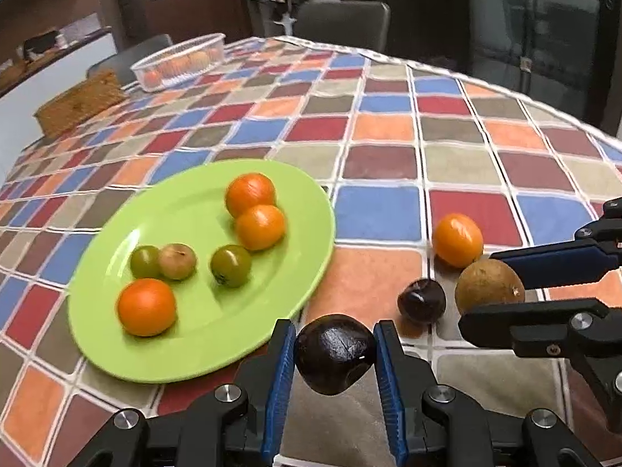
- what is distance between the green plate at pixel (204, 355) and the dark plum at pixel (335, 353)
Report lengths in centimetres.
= 9.5
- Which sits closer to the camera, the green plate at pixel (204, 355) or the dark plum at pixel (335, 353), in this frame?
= dark plum
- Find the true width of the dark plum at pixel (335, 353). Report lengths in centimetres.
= 2.8
